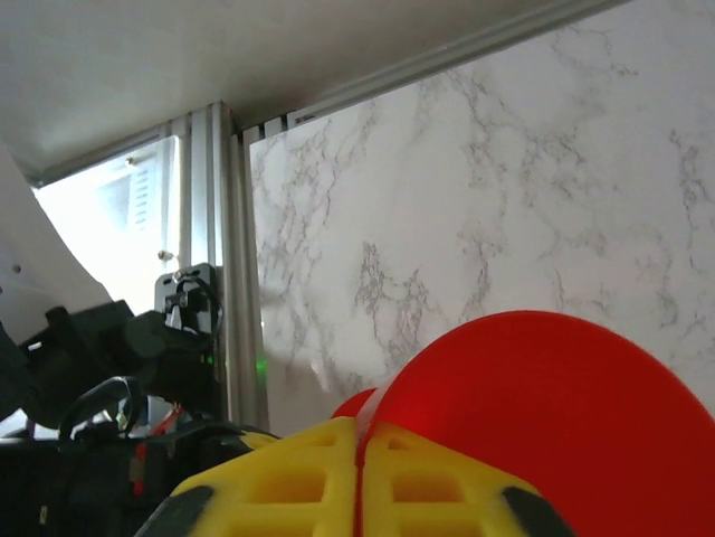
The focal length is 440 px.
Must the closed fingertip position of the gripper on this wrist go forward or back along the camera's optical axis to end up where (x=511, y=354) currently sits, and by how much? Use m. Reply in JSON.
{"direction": "forward", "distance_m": 0.018}

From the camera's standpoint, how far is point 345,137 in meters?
0.45

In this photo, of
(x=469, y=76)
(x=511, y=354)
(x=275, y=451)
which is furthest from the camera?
(x=469, y=76)

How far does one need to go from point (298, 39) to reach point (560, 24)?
26.5 cm

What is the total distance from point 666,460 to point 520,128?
34.2 centimetres

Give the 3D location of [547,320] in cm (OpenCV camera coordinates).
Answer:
(4.7, 1.2, 10.8)

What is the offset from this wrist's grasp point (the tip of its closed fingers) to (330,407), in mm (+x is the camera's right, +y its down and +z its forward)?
(-23, 76, 270)

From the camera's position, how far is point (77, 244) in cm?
53.8

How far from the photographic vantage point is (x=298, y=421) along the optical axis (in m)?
0.37

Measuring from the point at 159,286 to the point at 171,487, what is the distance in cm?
30.6

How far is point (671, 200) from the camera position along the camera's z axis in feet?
1.08

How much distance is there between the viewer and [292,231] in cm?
43.5

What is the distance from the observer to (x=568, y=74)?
1.287ft

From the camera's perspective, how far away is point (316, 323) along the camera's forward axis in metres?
0.39

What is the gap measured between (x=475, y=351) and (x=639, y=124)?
34.8 cm

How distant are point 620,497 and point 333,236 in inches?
13.11

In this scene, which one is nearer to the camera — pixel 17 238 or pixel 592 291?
pixel 17 238

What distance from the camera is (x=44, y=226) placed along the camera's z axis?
1.026 ft

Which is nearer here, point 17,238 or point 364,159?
point 17,238

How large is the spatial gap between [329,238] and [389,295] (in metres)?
0.09

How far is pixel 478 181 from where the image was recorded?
387 millimetres

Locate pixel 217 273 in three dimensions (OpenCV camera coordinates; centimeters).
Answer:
(-14.2, 0.1, 44.5)

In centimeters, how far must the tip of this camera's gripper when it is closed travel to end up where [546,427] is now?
5.3

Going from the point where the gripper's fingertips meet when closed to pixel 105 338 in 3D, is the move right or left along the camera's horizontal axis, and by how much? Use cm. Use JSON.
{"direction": "left", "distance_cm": 17.2}

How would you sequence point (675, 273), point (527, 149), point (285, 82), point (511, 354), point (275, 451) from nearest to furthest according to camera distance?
point (275, 451) → point (511, 354) → point (675, 273) → point (527, 149) → point (285, 82)

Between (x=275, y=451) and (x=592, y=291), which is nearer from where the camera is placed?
(x=275, y=451)

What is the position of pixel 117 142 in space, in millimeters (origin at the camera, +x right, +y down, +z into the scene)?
(-313, -169, 571)
